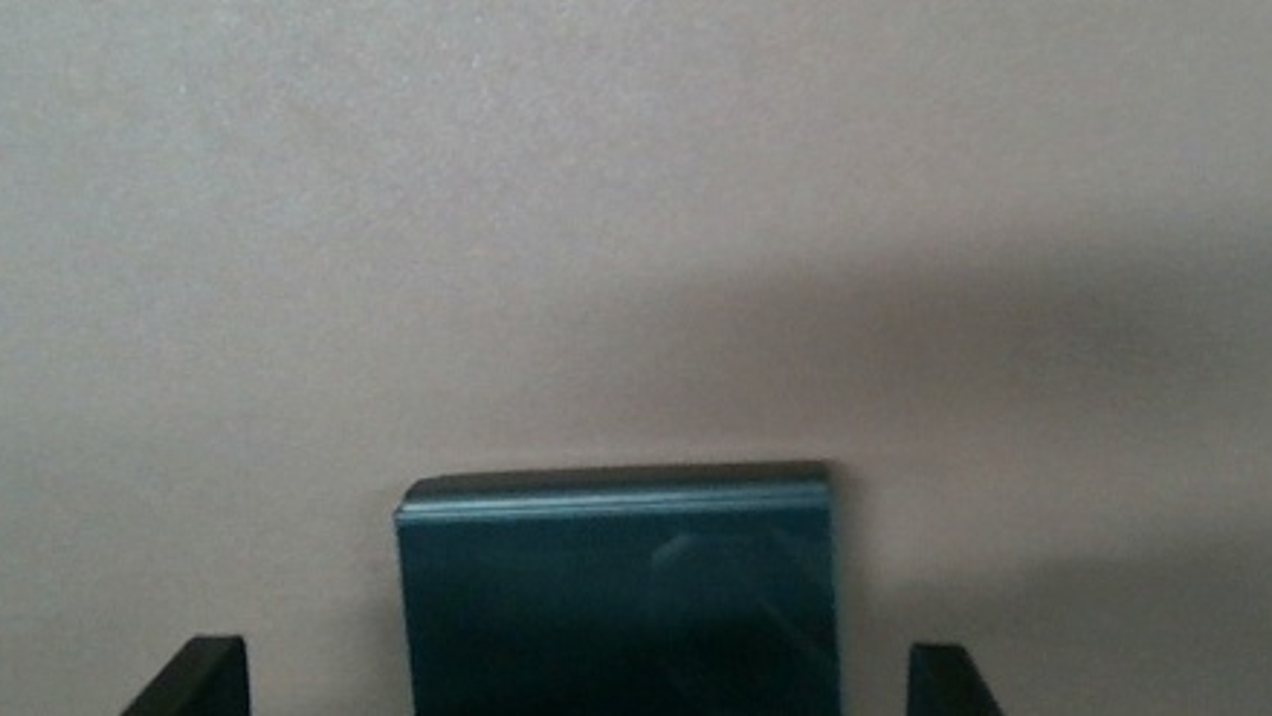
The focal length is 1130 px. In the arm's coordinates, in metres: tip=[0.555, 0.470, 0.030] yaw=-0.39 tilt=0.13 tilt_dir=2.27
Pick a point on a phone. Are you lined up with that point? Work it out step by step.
Phone: pixel (627, 705)
Going straight down, the gripper lands at: (605, 628)
Error right in the picture ≈ 0.003 m
Error up in the picture ≈ -0.013 m
Picture right, in the arm's axes = (cos(yaw), sin(yaw)) = (cos(-0.39), sin(-0.39)) = (0.925, -0.380)
Picture up, in the arm's axes = (-sin(yaw), cos(yaw)) = (0.380, 0.925)
Move = error right · picture right + error up · picture up = 0.003 · (0.925, -0.380) + (-0.013) · (0.380, 0.925) = (-0.002, -0.013) m
New position = tip + move = (0.555, 0.470) + (-0.002, -0.013) = (0.553, 0.457) m
Distance to move = √((-0.002)² + (-0.013)²) = 0.013 m
Lined up (within 0.02 m)? 0.013 < 0.02, so yes
